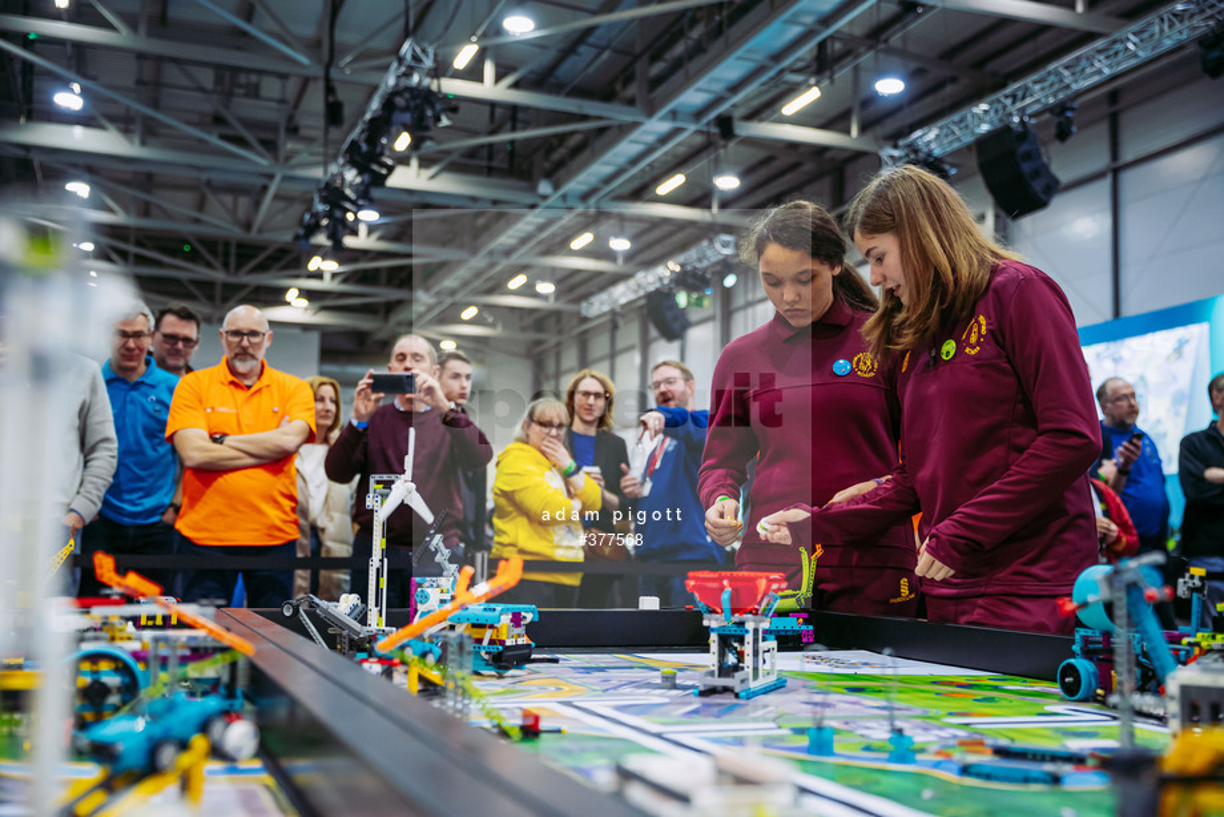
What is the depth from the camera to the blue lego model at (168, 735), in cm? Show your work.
Edge pixels: (84, 747), (253, 721)
True size across the view ≈ 11.5 cm
Size in the image = √((253 - 84)² + (747 - 721)²) = 171 px
Focal length ≈ 1020 px
Distance = focal length × true size / size in the image = 1020 × 11.5 / 171 = 68.6 cm
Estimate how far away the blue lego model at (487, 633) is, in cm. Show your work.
Edge pixels: (447, 621), (538, 620)
True size across the view ≈ 13.7 cm
Size in the image = √((538 - 447)² + (621 - 620)²) = 91 px
Distance = focal length × true size / size in the image = 1020 × 13.7 / 91 = 153.6 cm
